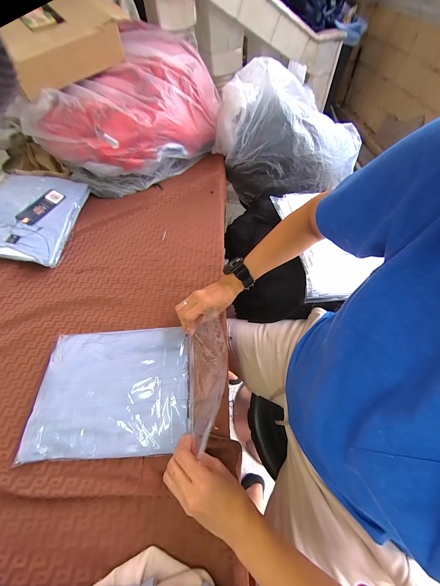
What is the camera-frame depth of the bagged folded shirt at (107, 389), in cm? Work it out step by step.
Edge pixels: (36, 396), (225, 383)
True size across the view ≈ 35.1 cm
Apparent size = √((225 - 36)² + (396 - 383)²) = 189 px
Focal length ≈ 210 px
Depth = focal length × true size / apparent size = 210 × 35.1 / 189 = 39.0 cm
